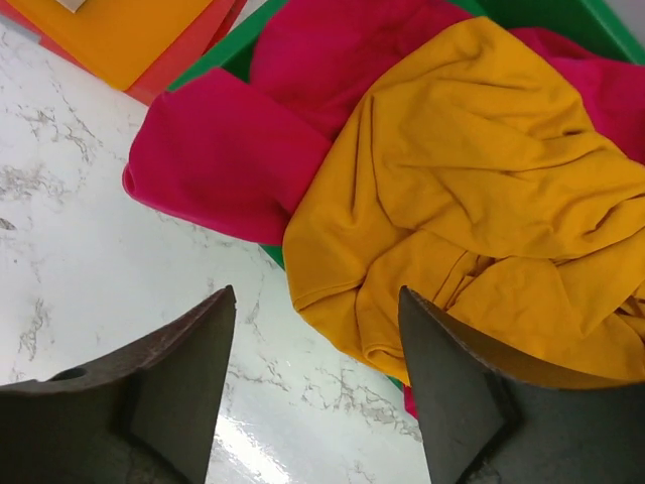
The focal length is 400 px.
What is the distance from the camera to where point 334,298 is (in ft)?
0.67

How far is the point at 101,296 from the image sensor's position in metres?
0.26

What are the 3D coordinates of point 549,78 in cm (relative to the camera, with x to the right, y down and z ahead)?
(12.0, -8.7, 20.5)

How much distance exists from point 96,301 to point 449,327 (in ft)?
0.79

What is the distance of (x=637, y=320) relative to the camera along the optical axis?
0.24m

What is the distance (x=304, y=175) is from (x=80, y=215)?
6.38 inches

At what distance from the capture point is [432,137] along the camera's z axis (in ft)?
0.66

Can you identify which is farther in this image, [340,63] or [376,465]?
[376,465]

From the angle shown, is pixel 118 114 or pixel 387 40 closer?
pixel 387 40

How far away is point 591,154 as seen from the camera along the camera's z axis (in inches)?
7.92

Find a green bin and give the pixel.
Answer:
(564,12)

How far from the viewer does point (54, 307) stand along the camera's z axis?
25.7 centimetres

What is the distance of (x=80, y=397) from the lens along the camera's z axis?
0.05 m

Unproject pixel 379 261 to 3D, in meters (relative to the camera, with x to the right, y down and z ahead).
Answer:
(0.033, 0.011, 0.225)

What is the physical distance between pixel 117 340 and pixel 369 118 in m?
0.21

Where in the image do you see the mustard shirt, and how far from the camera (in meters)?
(484, 222), 0.213 meters

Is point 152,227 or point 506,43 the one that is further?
point 152,227

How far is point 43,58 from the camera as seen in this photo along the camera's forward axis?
256mm

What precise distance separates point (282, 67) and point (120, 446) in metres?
0.18
